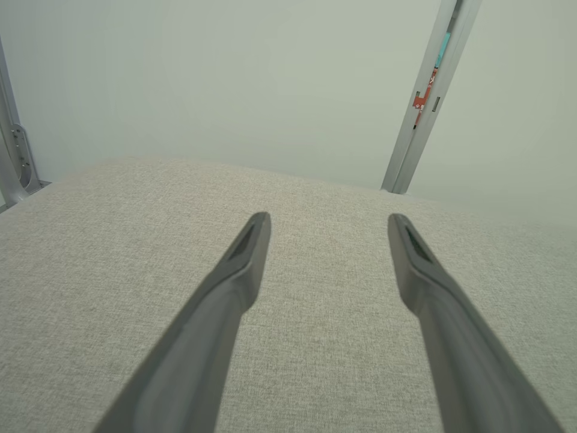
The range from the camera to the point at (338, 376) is 20 cm.
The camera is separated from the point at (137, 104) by 74 cm.
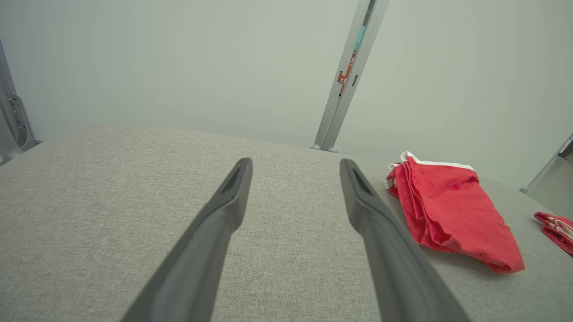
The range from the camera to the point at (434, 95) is 72 cm.
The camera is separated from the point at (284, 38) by 61 cm.
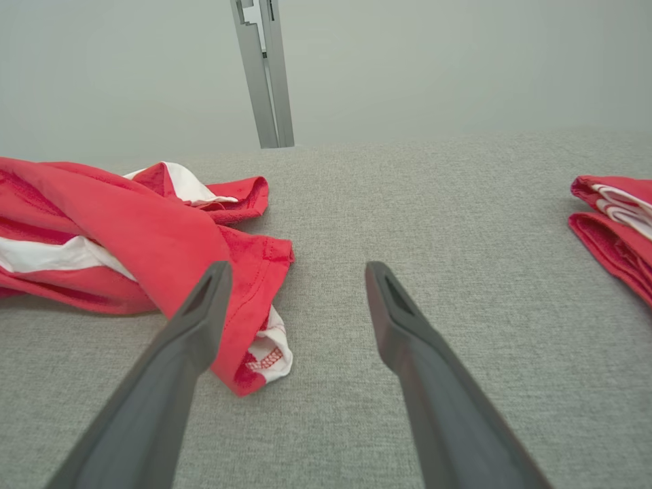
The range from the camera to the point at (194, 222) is 20 cm.
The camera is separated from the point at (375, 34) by 57 cm.
